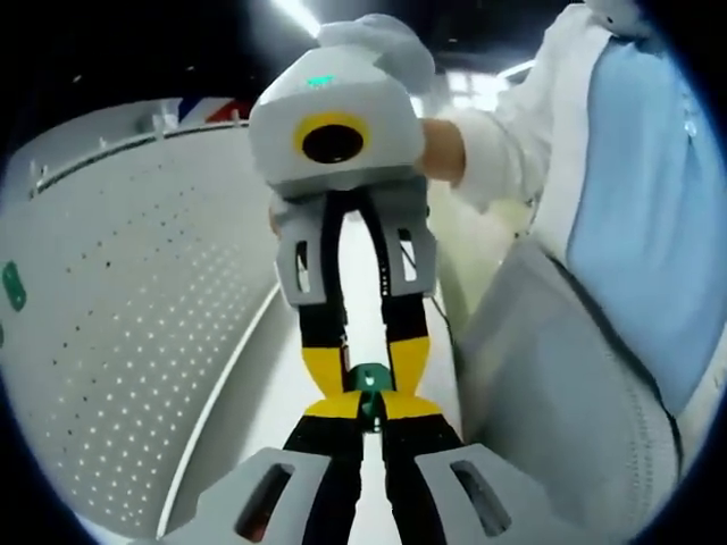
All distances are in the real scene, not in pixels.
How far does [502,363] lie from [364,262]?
40.4 cm

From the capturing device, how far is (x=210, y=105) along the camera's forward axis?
253.5cm

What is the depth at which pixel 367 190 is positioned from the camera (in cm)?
12.2

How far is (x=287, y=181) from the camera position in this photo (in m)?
0.101

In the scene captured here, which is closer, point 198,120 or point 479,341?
point 479,341

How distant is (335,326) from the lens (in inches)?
4.67

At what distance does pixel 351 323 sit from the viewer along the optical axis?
1.332ft

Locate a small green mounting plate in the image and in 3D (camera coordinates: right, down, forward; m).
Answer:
(367, 378), at (0.000, 0.054, 0.120)

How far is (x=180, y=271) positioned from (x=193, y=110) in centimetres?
394.8

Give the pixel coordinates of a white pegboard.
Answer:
(114,341)

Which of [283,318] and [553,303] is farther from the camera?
[283,318]

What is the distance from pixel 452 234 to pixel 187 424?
7.902 ft

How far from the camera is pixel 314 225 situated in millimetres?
121

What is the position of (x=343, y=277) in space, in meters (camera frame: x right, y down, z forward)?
(-0.051, 0.001, 0.532)

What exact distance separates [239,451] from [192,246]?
296 millimetres

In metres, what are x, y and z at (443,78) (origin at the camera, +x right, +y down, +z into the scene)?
(1.556, -4.026, 3.477)

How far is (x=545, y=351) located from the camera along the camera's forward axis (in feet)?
0.557

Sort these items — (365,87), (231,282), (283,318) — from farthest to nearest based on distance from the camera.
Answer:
(283,318) → (231,282) → (365,87)

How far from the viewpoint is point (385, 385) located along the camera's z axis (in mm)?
118
